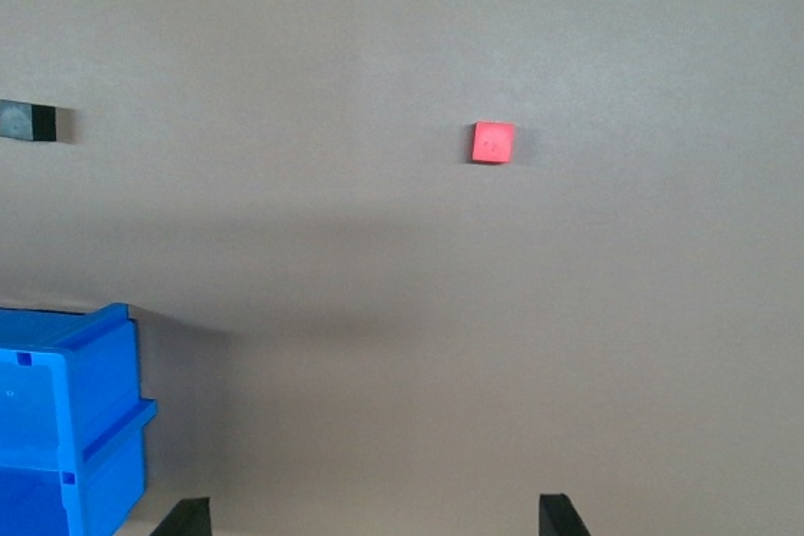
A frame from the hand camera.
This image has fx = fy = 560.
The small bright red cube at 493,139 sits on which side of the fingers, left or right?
Right!
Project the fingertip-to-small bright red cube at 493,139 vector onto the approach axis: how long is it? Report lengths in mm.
I'd say 378mm.
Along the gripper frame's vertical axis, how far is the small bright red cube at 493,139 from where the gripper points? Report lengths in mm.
Should be 171mm up.
